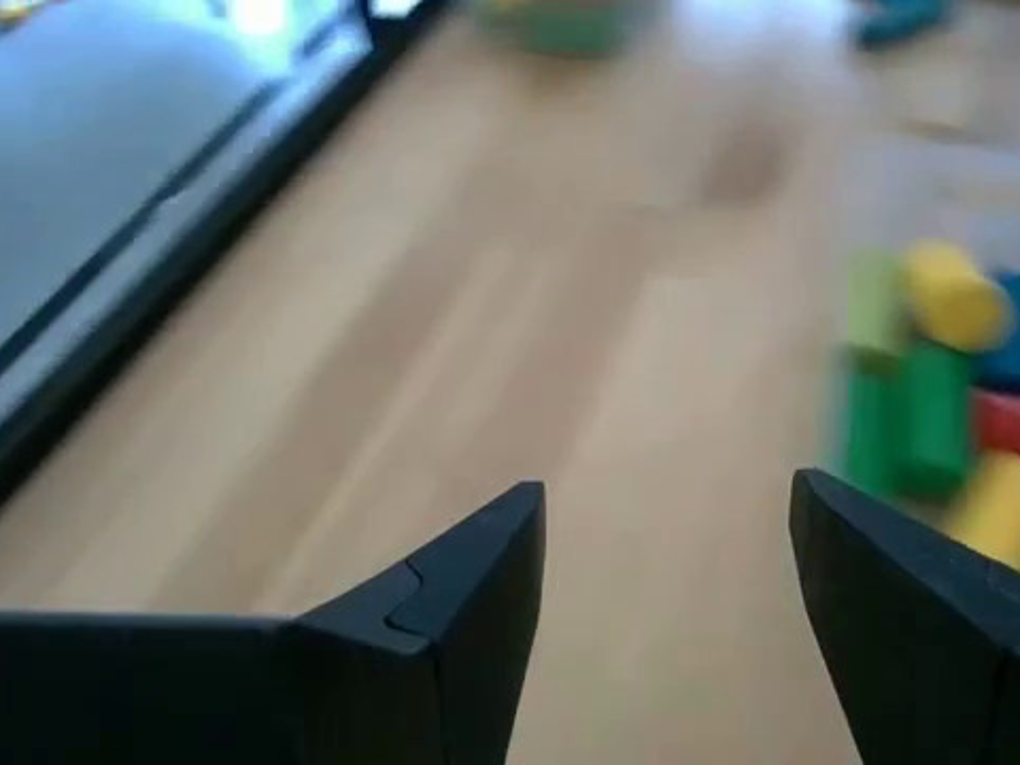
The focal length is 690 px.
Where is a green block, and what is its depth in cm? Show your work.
Location: (938, 368)
Endpoints: (933, 343), (933, 500)
Size in pixels = 500 − 343 = 157 px
Physical size ≈ 6.8 cm
Depth = focal length × physical size / size in pixels = 690 × 6.8 / 157 = 29.9 cm
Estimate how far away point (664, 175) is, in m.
0.415
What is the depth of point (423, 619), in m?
0.060
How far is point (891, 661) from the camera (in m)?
0.074
